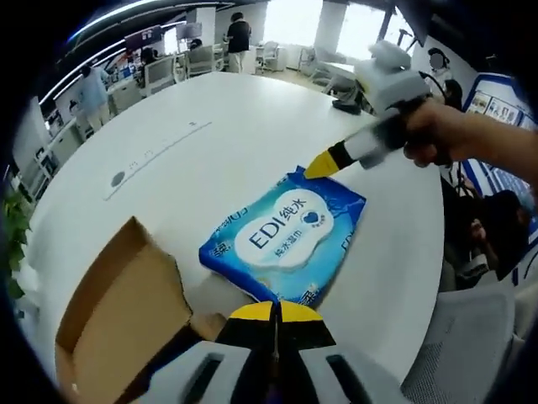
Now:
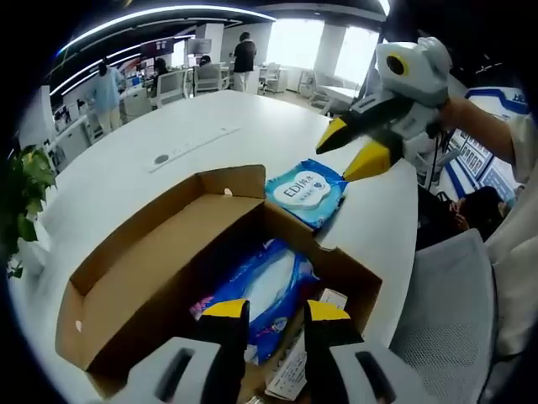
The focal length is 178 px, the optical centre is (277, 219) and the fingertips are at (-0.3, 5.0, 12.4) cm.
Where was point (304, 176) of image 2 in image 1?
[290, 200]
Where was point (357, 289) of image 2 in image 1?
out of view
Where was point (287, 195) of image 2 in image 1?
[255, 246]
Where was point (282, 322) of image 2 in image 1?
out of view
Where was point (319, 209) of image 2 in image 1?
[310, 267]
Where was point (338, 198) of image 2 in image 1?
[346, 239]
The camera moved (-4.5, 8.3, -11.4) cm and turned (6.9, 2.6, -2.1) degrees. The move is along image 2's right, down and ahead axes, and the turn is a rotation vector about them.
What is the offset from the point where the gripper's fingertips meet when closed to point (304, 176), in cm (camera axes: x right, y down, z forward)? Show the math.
Same point in image 1: (290, 200)
Lens distortion: small
Without the rotation = (290, 200) rotated by (-6.9, -2.6, 2.1) degrees = (282, 222)
Parallax in y = 222 - 176 = 46 px
Pixels from centre = 222 - 219 = 3 px
Depth = (focal length * move down - pixels from centre * move ahead) / parallax = (178 * 8.3 - 3 * (-11.4)) / 46 = (1477.4 - (-34.2)) / 46 = 1511.6 / 46 = 32.9 cm
Right of the camera ≈ 5.2 cm
Down from the camera ≈ -8.2 cm
From the fingertips = (right, down, depth) - fingertips = (5.2, -8.2, 32.9) - (-0.3, 5.0, 12.4) = (5.5, -13.2, 20.5) cm
Would the fingertips close on that exact spot? no
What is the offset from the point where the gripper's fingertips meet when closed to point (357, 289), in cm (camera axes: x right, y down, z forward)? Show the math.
Same point in image 1: out of view, so can't triangulate
Estimated depth ≈ 16.6 cm
Right of the camera ≈ 8.6 cm
Down from the camera ≈ 7.5 cm
From the fingertips = (right, down, depth) - fingertips = (8.6, 7.5, 16.6) - (-0.3, 5.0, 12.4) = (8.9, 2.5, 4.2) cm
Would the fingertips close on that exact spot? no
